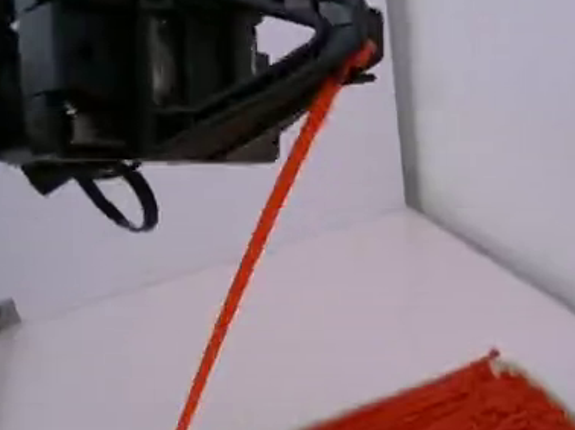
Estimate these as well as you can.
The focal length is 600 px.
Could you estimate how far the point at column 276, row 342 is from the camera in m? Just the number. 0.687
I'm trying to tell which is farther from the camera, the point at column 543, row 292 or the point at column 458, row 351. point at column 543, row 292
Next, the distance between the point at column 528, row 70 and the point at column 276, row 342. [m] Just the number. 0.419
does the point at column 225, row 41 sit closer to the lens than the point at column 107, row 365 does
Write 1 for yes and 0 for no. 1
The point at column 458, row 351 is how far from the point at column 225, row 41 in m? Just the number. 0.505
